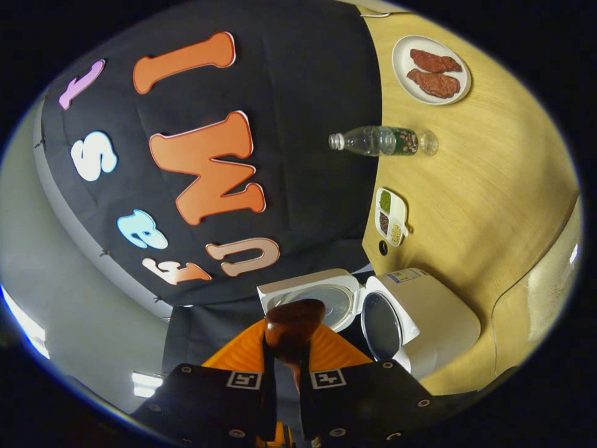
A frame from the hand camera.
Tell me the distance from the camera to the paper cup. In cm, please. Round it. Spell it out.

Not in the image.

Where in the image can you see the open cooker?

(418, 317)

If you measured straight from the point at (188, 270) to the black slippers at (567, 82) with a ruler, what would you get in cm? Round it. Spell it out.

No black slippers in view.

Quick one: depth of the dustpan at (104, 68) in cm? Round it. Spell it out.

Not in view.

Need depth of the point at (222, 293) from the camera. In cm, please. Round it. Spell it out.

Eighty-three centimetres.

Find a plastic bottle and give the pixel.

(381, 141)

